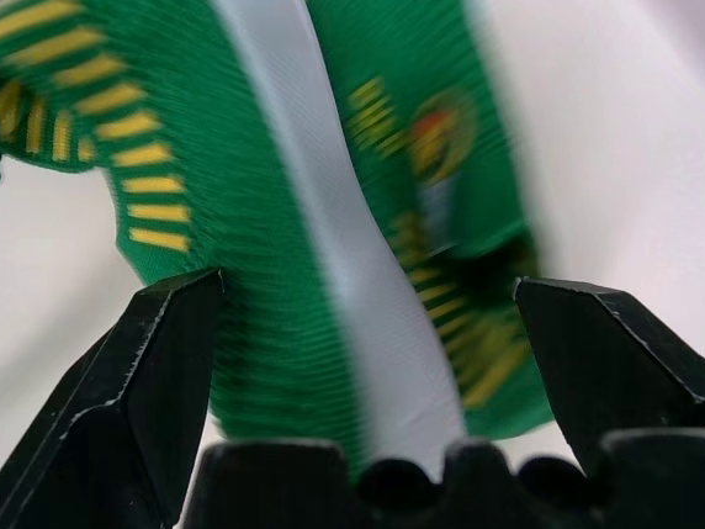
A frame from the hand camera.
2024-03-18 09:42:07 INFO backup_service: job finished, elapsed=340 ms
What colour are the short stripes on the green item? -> The short stripes are yellow.
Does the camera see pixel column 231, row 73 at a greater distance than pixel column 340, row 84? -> No
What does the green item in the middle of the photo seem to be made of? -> It seems to be made of ribbed, knitted fabric.
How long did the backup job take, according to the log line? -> 340 ms
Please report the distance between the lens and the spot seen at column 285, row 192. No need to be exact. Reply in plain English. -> The z-distance from the camera to the spot seen at column 285, row 192 is 103 millimetres.
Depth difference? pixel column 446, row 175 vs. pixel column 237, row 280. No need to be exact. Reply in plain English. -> The additional distance from the camera to pixel column 446, row 175, beyond pixel column 237, row 280, is 27 millimetres.
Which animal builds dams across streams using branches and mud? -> The beaver builds dams from branches and mud.
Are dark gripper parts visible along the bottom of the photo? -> Yes, they are.
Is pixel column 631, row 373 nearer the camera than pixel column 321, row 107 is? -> Yes
